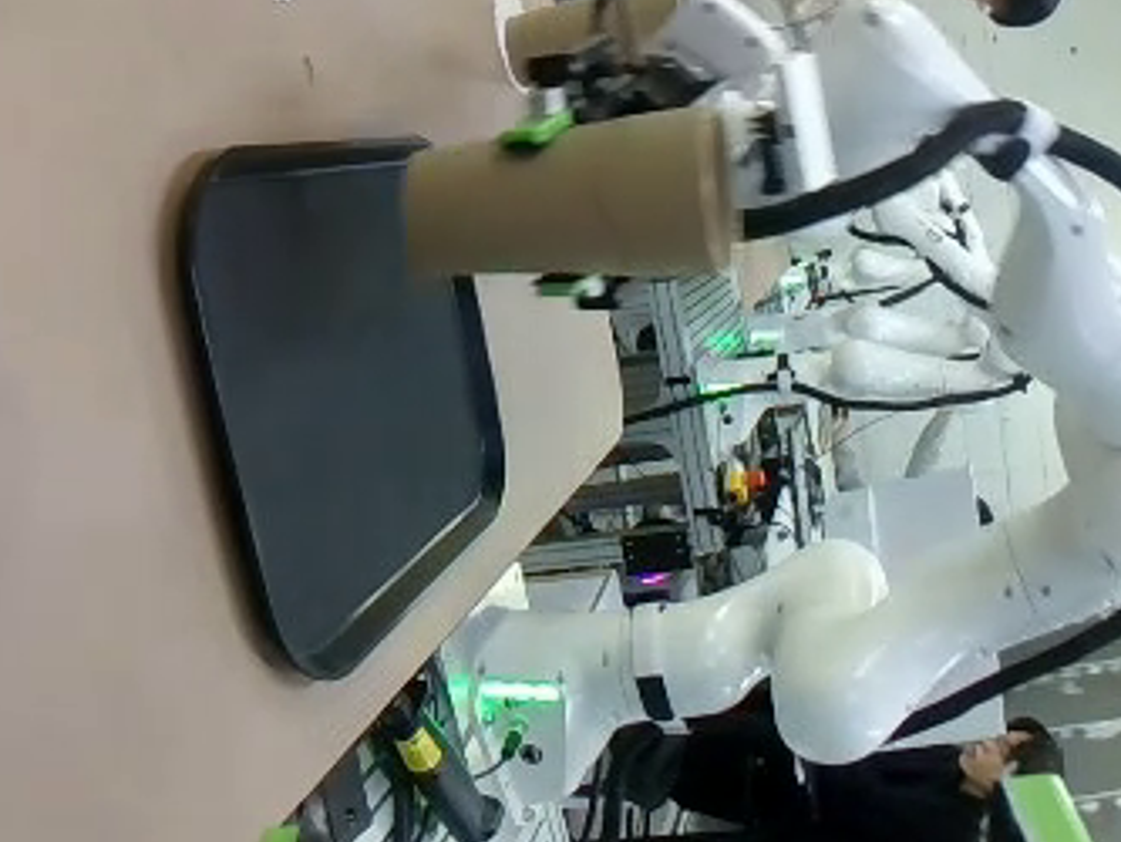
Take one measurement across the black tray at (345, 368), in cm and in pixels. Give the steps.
Physical size ≈ 26.1 cm
Edges: (299, 147), (394, 619)
Apparent size = √((394 - 299)² + (619 - 147)²) = 481 px
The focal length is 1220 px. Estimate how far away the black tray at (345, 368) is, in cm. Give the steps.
Distance from the camera = focal length × physical size / apparent size = 1220 × 26.1 / 481 = 66.2 cm
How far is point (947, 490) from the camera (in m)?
2.682
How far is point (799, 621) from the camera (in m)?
1.046
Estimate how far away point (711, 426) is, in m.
2.560
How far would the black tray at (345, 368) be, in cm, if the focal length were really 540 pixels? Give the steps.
Distance from the camera = focal length × physical size / apparent size = 540 × 26.1 / 481 = 29.3 cm
